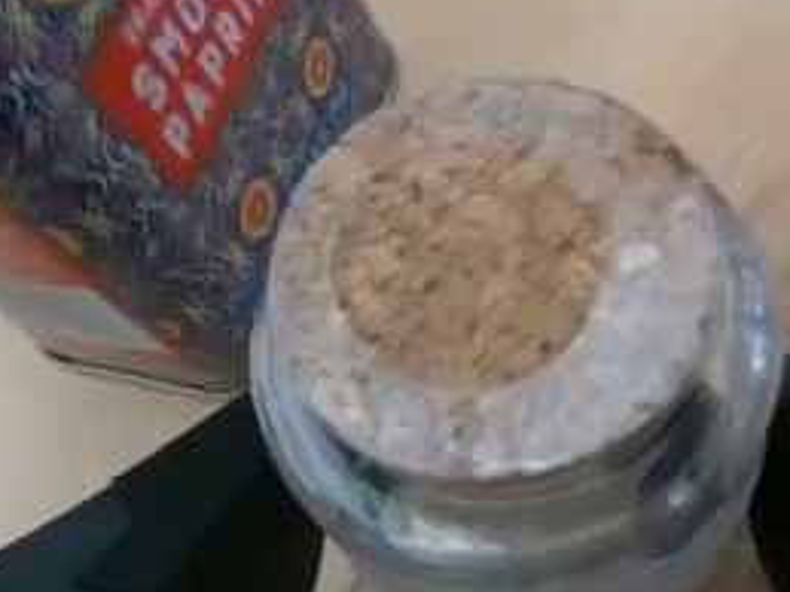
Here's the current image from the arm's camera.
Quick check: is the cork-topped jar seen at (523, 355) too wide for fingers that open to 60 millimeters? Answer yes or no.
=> No.
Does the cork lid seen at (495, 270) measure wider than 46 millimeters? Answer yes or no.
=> No.
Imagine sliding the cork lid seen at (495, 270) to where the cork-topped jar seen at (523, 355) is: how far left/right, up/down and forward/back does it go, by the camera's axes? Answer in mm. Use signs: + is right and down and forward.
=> 2, 6, -3
